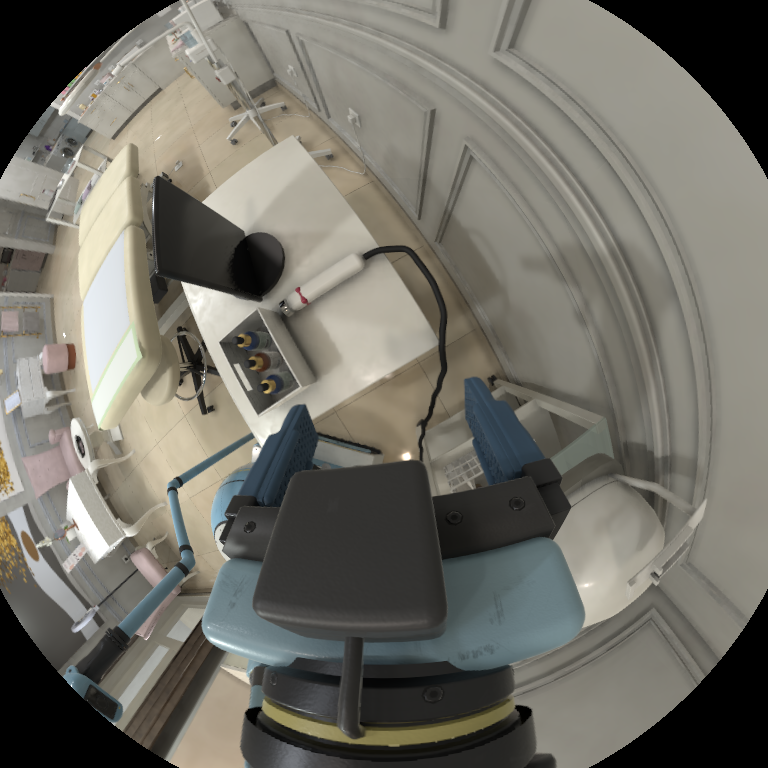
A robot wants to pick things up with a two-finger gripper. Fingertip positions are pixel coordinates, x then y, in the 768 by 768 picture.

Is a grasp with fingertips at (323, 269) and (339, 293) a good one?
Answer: Yes

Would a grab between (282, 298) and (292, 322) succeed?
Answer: No

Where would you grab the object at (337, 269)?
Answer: [[313, 274], [329, 300]]

